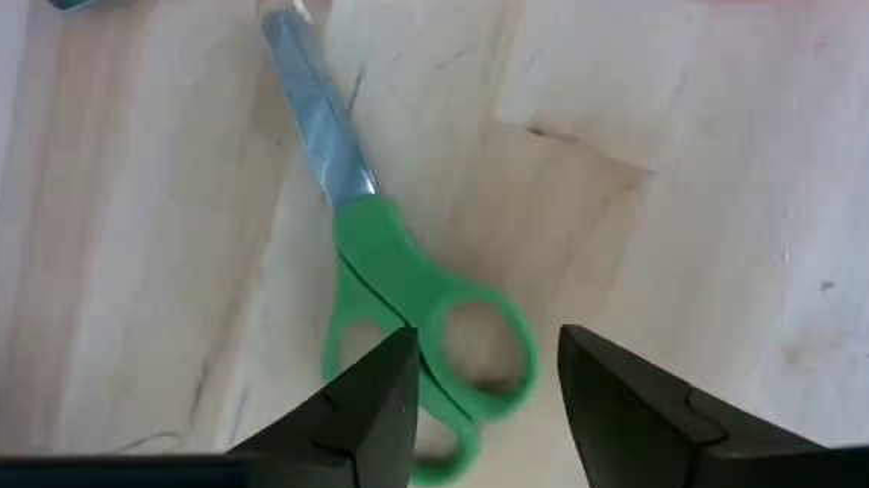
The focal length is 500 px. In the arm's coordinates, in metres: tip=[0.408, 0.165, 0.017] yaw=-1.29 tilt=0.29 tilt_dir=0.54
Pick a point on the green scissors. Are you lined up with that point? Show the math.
Green scissors: pixel (398, 290)
Going straight down, the gripper lands at: (497, 332)
Error right in the image ≈ -0.025 m
Error up in the image ≈ 0.011 m
Image right, in the arm's axes = (cos(yaw), sin(yaw)) = (cos(-1.29), sin(-1.29)) = (0.277, -0.961)
Image up, in the arm's axes = (-sin(yaw), cos(yaw)) = (0.961, 0.277)
Move = error right × image right + error up × image up = -0.025 × (0.277, -0.961) + 0.011 × (0.961, 0.277) = (0.004, 0.027) m
New position = tip + move = (0.408, 0.165) + (0.004, 0.027) = (0.412, 0.192) m
Distance to move = √(0.004² + 0.027²) = 0.027 m
Lined up (within 0.02 m)? 0.027 ≥ 0.02, so no
